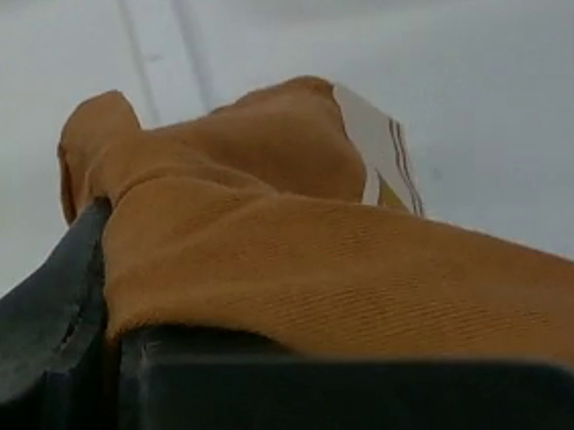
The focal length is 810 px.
Input: How far off is the point at (x=445, y=203) from whoever took this picture, in cm? Leave out the unit.
Output: 47.4
Input: Which object has the greater depth, the point at (x=201, y=268) or the point at (x=19, y=187)?
Output: point at (x=19, y=187)
Input: How far into the scene is the point at (x=528, y=110), counting from the camera, in cm? Leave out the unit.
Output: 48.9
